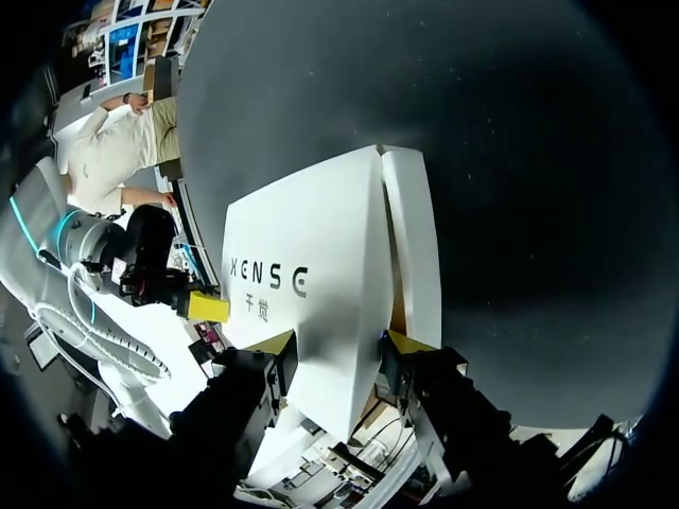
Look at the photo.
Please report the distance between the lens and the spot at (x=490, y=270). Answer in a sentence.
Answer:
The distance from the camera to the spot at (x=490, y=270) is 0.104 metres.
How much farther from the camera is the spot at (x=239, y=177) than the spot at (x=335, y=299)? Answer in a sentence.
Answer:
The offset in depth of the spot at (x=239, y=177) relative to the spot at (x=335, y=299) is 0.159 metres.
Tell me the distance from the viewpoint to the spot at (x=460, y=262). Answer in a sentence.
Answer:
The spot at (x=460, y=262) is at a depth of 0.116 metres.
The spot at (x=250, y=343) further away than the spot at (x=474, y=154)? Answer yes or no.
Answer:
yes
Tell me the distance from the viewpoint to the spot at (x=353, y=238). Answer in a sentence.
Answer:
As far as I can tell, the spot at (x=353, y=238) is 0.099 metres from the camera.
Judging from the image, how far is the spot at (x=335, y=299) from the spot at (x=474, y=154)? Answer in a sentence.
Answer:
Measured point to point, the spot at (x=335, y=299) and the spot at (x=474, y=154) are 0.101 metres apart.
How far do you reckon the spot at (x=353, y=238) is from the spot at (x=490, y=270)? Answer in a sentence.
Answer:
The 3D distance between the spot at (x=353, y=238) and the spot at (x=490, y=270) comes to 0.079 metres.
